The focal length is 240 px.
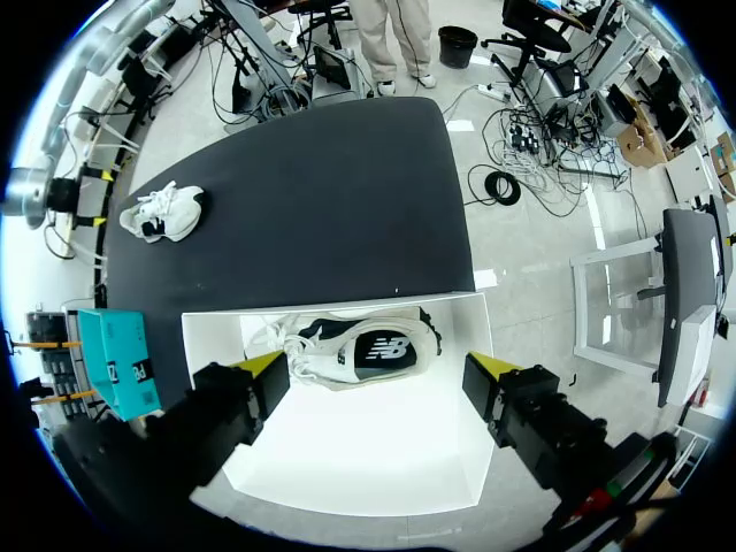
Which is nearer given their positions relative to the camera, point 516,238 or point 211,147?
point 211,147

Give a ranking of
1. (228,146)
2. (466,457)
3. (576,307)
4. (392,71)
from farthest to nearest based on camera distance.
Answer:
(392,71), (576,307), (228,146), (466,457)

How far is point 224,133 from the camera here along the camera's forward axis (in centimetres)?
136.4

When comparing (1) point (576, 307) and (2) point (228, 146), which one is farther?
(1) point (576, 307)

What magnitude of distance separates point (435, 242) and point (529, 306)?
996mm

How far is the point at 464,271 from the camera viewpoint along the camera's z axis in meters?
0.356

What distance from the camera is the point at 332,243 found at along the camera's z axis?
38.1 centimetres

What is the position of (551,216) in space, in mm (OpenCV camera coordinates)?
(970, -285, 1068)

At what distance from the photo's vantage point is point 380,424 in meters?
0.341

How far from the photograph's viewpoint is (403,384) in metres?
0.345

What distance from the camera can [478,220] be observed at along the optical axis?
1.110 metres

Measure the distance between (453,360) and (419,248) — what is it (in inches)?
7.15

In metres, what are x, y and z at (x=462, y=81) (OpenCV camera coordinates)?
(0.581, -1.260, 1.192)

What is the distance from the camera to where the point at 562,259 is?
1043 mm

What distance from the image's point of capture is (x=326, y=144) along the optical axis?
401 millimetres

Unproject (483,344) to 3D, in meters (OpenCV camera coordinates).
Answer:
(0.109, 0.078, 0.222)

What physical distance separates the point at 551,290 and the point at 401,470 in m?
1.166

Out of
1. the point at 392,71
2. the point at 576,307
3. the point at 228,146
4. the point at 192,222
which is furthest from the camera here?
the point at 392,71

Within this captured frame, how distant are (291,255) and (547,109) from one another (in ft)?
5.142

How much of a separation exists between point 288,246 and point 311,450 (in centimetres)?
37.9

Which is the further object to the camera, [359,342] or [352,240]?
[352,240]

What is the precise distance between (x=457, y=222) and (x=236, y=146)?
1.608 ft

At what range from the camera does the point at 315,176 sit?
39.6 centimetres
